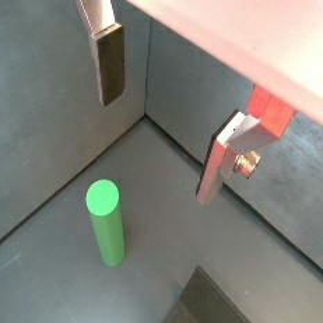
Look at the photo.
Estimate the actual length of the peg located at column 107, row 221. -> Tip to tip, the peg located at column 107, row 221 measures about 101 mm.
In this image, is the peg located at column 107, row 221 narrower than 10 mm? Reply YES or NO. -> NO.
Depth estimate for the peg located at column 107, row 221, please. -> From the lens, the peg located at column 107, row 221 is about 216 mm away.
